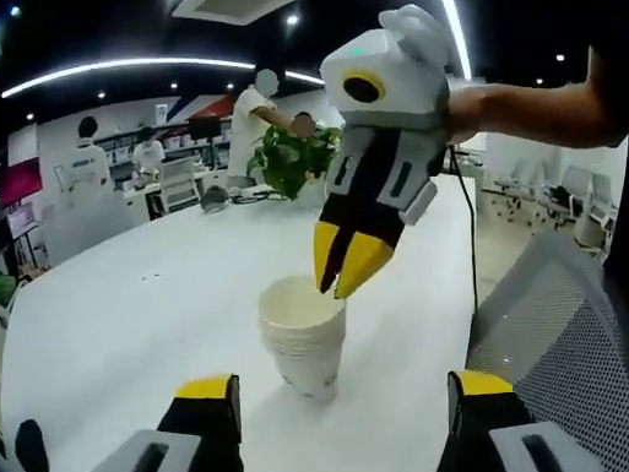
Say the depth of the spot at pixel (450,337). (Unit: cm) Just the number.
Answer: 28.5
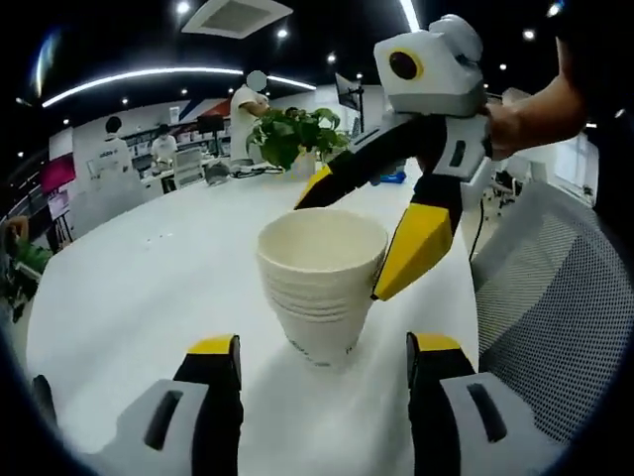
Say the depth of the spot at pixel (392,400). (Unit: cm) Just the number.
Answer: 12.0
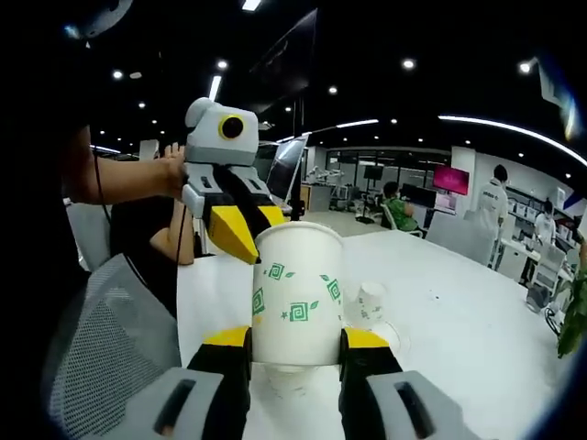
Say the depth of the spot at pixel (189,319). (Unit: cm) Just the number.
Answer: 31.1
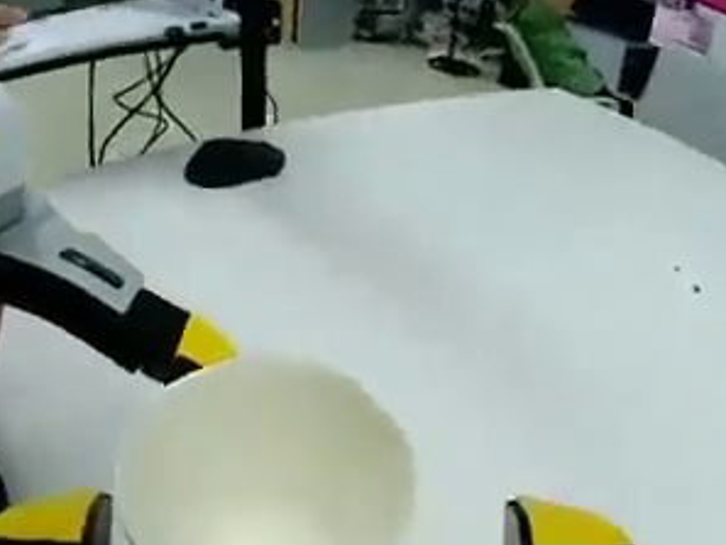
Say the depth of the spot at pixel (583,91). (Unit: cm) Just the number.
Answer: 186.6
